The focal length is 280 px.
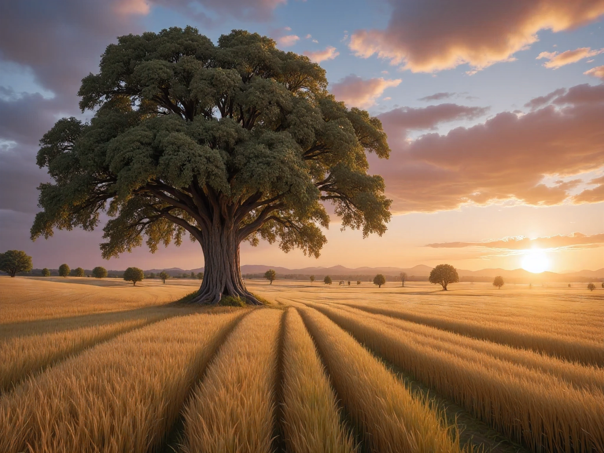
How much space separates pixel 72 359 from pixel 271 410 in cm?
405

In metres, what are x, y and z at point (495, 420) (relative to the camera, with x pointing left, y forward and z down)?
(-2.71, 3.90, 2.70)

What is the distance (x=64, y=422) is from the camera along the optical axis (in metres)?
2.46

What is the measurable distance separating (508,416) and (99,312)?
17.3m

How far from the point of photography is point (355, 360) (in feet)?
16.9

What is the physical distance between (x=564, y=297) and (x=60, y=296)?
185 feet

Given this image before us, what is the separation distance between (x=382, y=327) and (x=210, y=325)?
19.4 ft

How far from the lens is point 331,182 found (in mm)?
20969

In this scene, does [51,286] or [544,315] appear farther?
[51,286]

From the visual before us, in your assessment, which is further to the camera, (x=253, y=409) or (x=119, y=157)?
(x=119, y=157)

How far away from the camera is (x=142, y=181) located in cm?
1502

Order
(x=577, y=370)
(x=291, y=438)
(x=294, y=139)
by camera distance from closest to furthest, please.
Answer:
(x=291, y=438)
(x=577, y=370)
(x=294, y=139)

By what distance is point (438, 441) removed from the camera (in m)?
2.27

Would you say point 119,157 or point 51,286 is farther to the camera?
point 51,286

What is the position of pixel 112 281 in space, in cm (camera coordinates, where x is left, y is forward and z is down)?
(4307, 6356, 1261)

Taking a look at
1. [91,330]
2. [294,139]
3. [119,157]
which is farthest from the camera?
[294,139]

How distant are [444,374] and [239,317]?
1036 cm

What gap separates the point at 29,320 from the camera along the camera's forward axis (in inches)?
450

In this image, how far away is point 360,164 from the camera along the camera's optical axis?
24641mm

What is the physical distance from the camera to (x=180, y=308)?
17609mm

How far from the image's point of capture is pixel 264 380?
13.3 feet

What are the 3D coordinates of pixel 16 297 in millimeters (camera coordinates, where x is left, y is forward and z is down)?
(20303, 19859, 5088)

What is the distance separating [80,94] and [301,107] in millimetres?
15926
